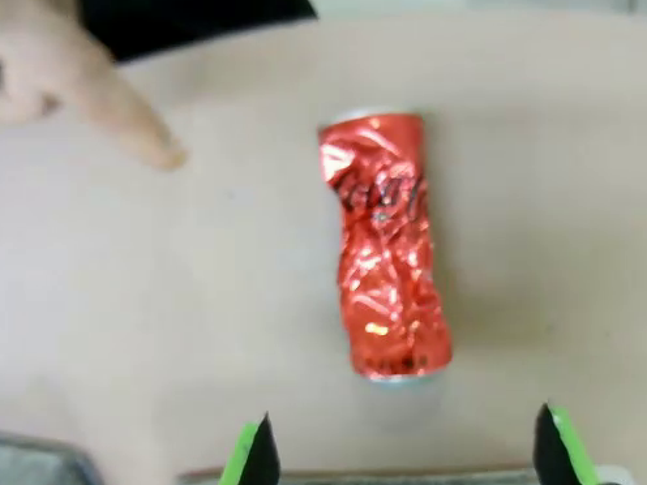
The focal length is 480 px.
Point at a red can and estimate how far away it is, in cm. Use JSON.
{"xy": [384, 265], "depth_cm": 21.5}
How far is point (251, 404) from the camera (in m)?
0.288
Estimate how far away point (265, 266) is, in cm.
26.8
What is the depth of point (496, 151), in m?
0.239
